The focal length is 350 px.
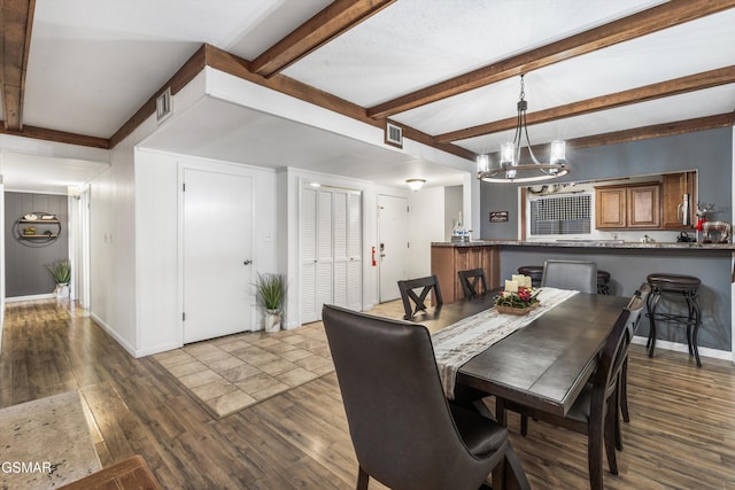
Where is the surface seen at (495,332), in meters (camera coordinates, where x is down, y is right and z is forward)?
(0.44, 0.65, 1.74)

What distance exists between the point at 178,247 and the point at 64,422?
218 cm

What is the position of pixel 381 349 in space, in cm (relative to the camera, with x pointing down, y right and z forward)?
(31, 4, 101)

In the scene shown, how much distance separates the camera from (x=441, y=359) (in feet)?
4.54

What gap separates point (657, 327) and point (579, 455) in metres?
2.66

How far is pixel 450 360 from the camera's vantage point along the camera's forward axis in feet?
4.49

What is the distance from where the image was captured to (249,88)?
2.36m

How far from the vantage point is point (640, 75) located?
2.62 m

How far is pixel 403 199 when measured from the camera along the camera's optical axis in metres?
6.43

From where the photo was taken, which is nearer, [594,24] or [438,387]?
[438,387]

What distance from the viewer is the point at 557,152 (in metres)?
2.55

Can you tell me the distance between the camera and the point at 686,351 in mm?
3555

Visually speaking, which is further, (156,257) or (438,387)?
(156,257)

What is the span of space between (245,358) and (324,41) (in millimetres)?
2883

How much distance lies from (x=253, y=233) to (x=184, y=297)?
42.8 inches

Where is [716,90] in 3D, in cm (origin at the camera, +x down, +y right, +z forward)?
(-129, 291, 288)

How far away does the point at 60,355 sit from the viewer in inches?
141

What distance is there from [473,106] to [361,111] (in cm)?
104

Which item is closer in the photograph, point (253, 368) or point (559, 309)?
point (559, 309)

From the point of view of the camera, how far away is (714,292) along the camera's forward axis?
135 inches

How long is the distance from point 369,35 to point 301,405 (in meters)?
2.50

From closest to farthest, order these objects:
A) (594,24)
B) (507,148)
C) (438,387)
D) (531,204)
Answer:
(438,387), (594,24), (507,148), (531,204)

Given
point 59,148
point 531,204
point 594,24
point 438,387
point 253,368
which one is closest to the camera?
point 438,387
